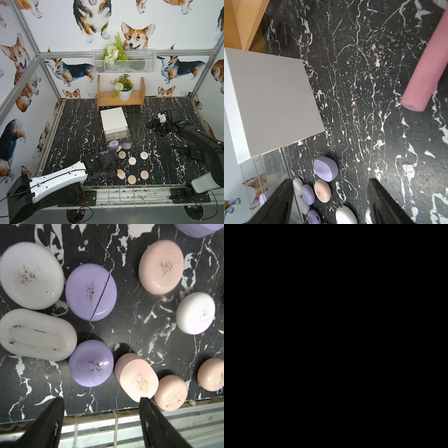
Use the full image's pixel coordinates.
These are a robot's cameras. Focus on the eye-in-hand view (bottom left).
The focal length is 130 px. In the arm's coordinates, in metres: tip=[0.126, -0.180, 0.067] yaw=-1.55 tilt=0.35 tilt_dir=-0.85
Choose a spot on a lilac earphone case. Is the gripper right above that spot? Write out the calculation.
Lilac earphone case: pixel (91, 362)
Going straight down, the gripper lands at: (92, 375)
Error right in the image ≈ -0.001 m
Error up in the image ≈ 0.014 m
Image right, in the arm's axes = (cos(yaw), sin(yaw)) = (cos(-1.55), sin(-1.55)) = (0.021, -1.000)
Image up, in the arm's axes = (-sin(yaw), cos(yaw)) = (1.000, 0.021)
Move = error right × image right + error up × image up = -0.001 × (0.021, -1.000) + 0.014 × (1.000, 0.021) = (0.014, 0.001) m
Goal = tip + move = (0.126, -0.180) + (0.014, 0.001) = (0.140, -0.179) m
Length of the move = √(0.014² + 0.001²) = 0.014 m
Lined up (within 0.02 m)? 0.014 < 0.02, so yes
